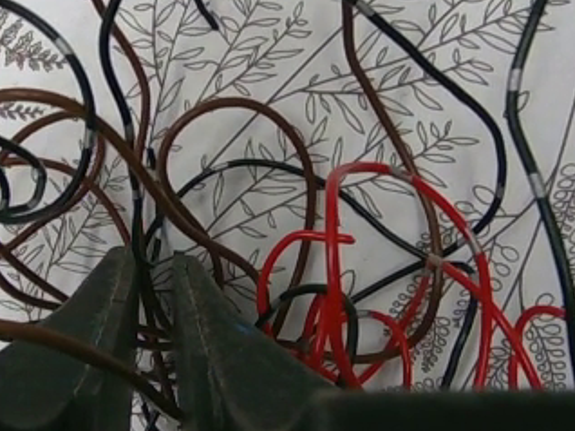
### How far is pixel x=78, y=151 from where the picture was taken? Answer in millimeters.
Around 151 mm

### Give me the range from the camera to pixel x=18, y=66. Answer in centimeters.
Around 15.0 cm

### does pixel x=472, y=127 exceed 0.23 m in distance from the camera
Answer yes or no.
No

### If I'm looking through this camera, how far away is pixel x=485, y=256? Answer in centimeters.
Around 14.2 cm

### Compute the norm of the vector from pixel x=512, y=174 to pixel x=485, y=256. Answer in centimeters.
Around 1.6 cm

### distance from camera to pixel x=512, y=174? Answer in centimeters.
Around 13.9 cm

